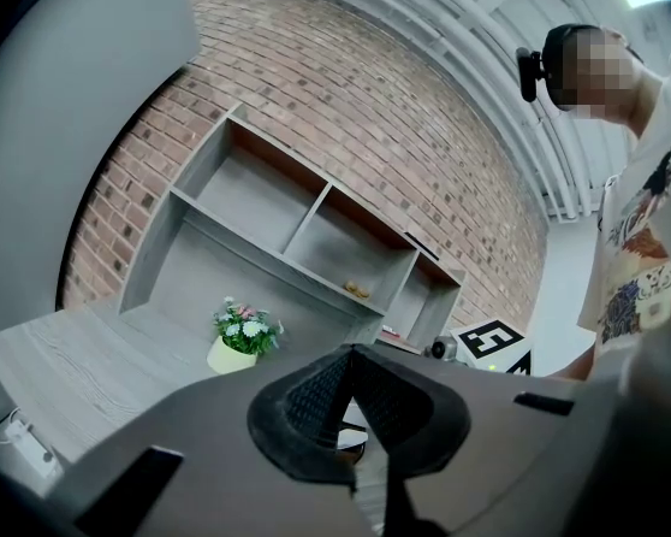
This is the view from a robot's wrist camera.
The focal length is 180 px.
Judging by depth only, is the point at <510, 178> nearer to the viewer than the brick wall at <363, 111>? no
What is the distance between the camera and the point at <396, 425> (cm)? about 6.0 cm
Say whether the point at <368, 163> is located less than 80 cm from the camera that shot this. yes
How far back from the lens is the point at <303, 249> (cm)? about 53.6 cm
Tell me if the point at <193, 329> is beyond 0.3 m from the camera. yes
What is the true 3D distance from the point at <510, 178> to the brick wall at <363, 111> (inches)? about 44.8 in
